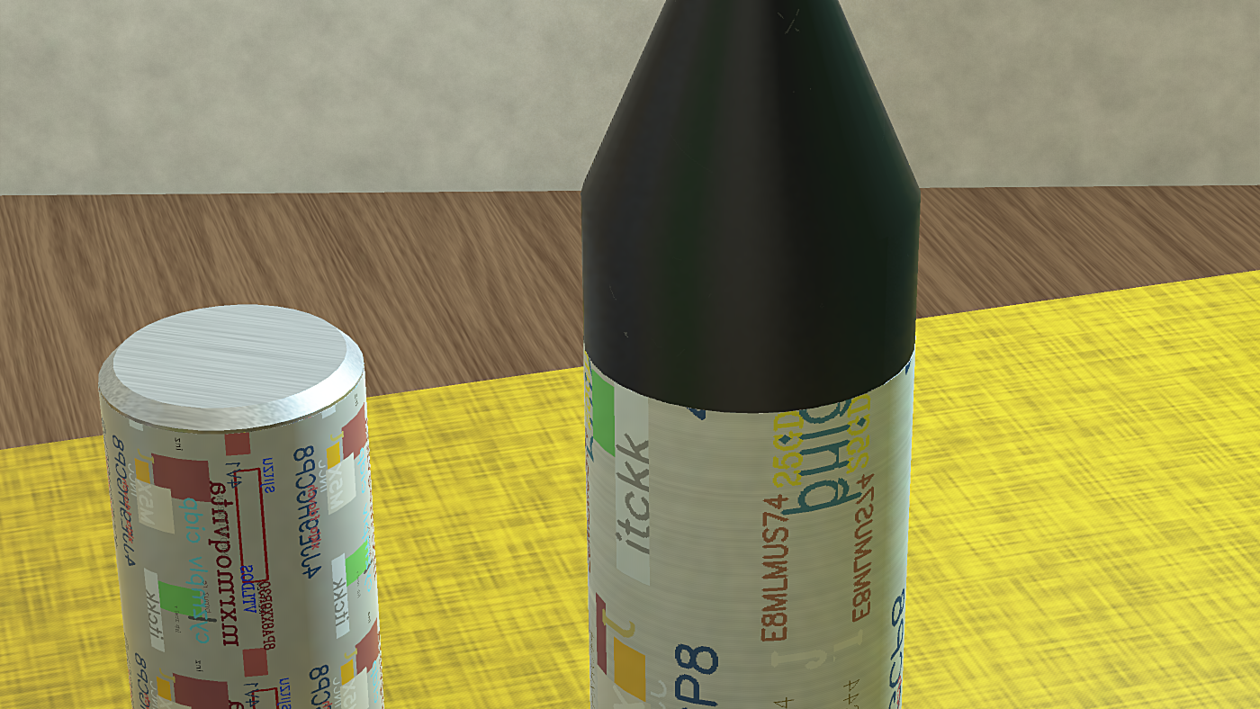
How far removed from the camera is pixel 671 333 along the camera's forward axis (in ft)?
2.014

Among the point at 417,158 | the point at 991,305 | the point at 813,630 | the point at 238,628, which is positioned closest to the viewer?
the point at 813,630

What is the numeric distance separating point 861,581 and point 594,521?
6.3 centimetres

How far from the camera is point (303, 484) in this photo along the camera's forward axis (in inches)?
27.37

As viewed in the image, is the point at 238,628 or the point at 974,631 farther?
the point at 974,631

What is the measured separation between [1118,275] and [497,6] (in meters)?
0.708

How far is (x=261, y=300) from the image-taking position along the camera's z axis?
285.5 cm

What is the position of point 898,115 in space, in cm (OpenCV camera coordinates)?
(28.9, -25.7, 305.9)

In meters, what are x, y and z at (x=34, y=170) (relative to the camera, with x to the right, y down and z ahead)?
(-0.647, -0.200, 3.090)

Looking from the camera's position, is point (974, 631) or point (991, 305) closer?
point (974, 631)

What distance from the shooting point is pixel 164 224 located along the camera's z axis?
3.028 m

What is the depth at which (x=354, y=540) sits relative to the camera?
716mm

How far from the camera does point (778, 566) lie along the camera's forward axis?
63.5 cm

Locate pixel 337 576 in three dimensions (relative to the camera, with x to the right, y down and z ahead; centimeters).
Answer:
(-7.3, 5.6, 71.4)

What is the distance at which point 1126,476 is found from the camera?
90.0 centimetres

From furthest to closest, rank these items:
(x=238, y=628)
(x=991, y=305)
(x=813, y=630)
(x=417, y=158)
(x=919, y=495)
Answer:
(x=417, y=158)
(x=991, y=305)
(x=919, y=495)
(x=238, y=628)
(x=813, y=630)

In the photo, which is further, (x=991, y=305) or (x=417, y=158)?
(x=417, y=158)

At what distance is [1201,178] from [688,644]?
8.303 ft

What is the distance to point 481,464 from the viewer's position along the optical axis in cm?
91.1

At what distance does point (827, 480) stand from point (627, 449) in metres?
0.045

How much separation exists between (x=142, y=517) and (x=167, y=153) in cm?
242.4

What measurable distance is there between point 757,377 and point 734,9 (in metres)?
0.079

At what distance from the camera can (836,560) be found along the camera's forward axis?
0.639m
